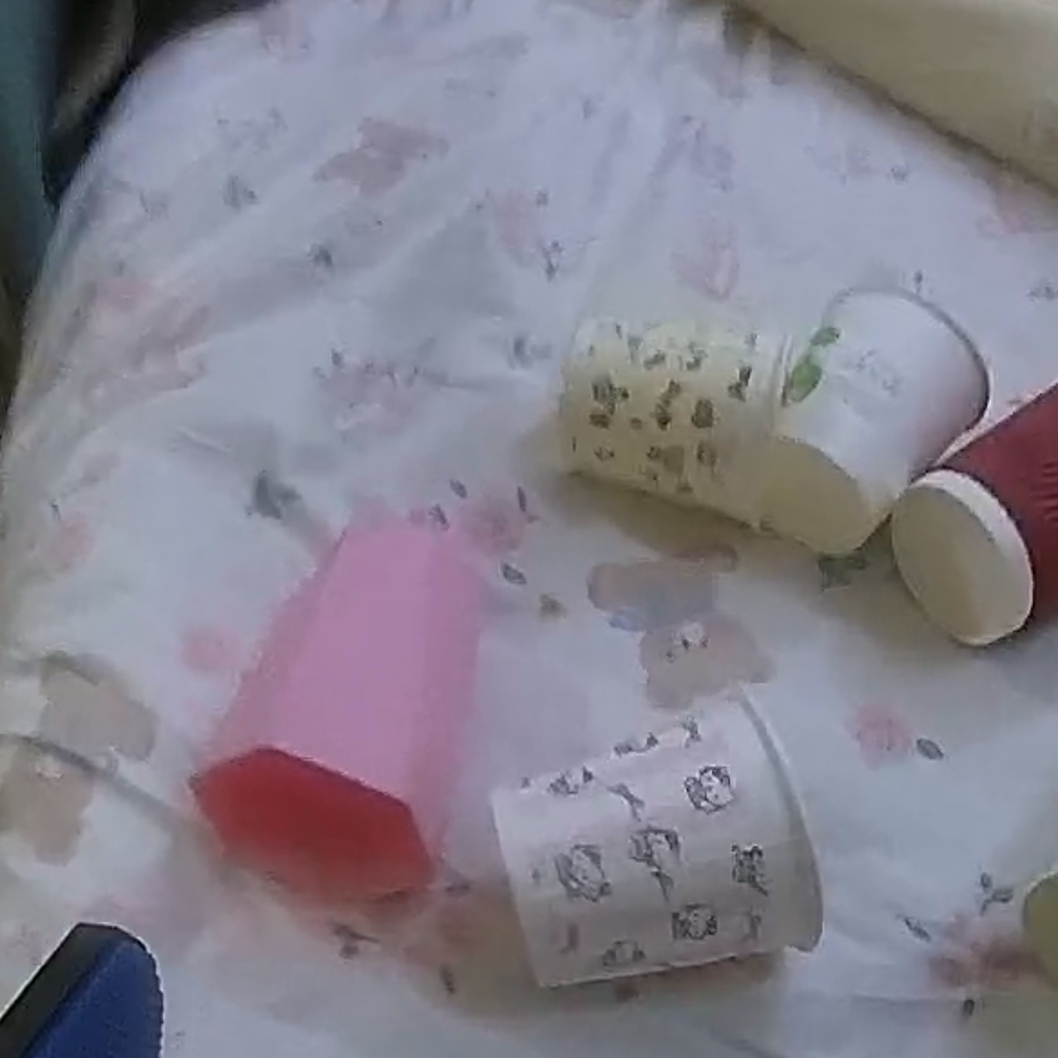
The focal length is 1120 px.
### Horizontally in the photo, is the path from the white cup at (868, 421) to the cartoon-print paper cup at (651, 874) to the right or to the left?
left

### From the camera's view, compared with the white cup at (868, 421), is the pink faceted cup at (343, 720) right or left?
left

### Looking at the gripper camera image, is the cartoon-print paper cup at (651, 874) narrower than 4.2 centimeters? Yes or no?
no

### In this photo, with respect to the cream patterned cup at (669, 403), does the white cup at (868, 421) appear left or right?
right

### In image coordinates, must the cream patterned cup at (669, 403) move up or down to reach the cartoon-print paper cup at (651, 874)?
down

